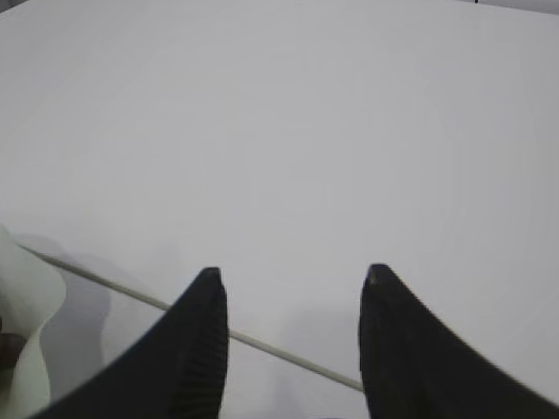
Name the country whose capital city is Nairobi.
Nairobi is the capital of Kenya.

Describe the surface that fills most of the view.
A plain, smooth white surface

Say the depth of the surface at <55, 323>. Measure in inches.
Around 13.1 inches.

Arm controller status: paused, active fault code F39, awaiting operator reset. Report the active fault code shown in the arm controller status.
The active fault code is F39.

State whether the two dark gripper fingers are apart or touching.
The two dark gripper fingers are apart, with a gap between them.

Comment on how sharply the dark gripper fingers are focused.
The dark gripper fingers look soft and blurry.

